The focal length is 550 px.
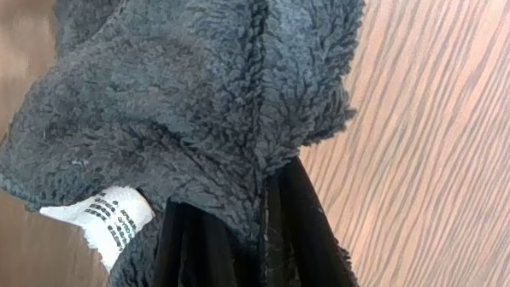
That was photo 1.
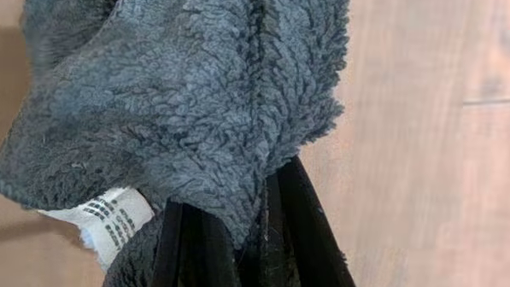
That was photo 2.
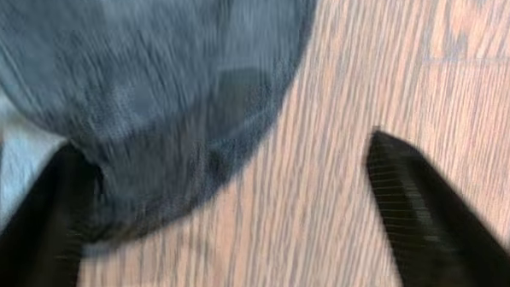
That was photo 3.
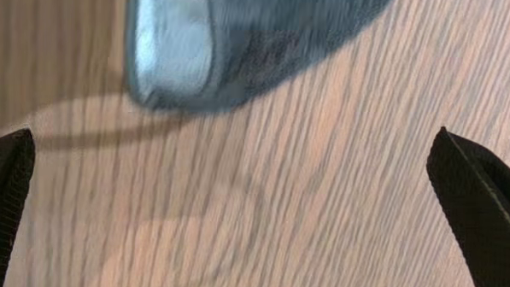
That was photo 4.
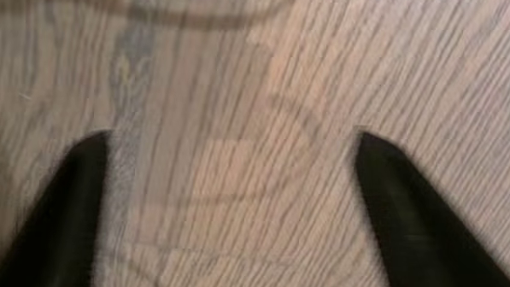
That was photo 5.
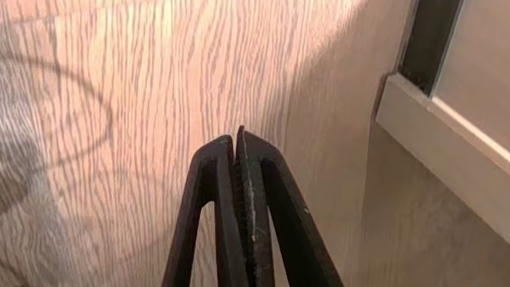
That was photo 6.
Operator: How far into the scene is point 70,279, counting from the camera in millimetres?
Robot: 572
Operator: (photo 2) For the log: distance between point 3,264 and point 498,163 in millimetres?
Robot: 280
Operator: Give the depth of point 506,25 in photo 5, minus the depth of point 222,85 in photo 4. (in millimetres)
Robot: 56
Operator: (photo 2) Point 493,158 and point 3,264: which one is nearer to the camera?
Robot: point 3,264
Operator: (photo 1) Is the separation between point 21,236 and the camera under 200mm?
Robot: no
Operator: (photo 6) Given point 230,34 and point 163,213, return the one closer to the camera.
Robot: point 230,34
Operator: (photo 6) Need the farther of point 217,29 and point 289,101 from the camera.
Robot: point 289,101
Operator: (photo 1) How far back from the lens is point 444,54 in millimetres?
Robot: 348
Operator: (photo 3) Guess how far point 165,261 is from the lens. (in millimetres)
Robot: 249
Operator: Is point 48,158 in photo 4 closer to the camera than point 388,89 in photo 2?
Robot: yes
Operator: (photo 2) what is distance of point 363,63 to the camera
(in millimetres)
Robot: 282
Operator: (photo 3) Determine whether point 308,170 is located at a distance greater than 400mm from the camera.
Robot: no
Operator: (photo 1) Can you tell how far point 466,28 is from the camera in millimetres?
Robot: 341
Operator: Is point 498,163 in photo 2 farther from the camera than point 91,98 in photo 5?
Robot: yes
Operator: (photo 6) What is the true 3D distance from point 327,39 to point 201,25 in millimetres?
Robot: 138
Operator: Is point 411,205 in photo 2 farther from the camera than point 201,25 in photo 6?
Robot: no
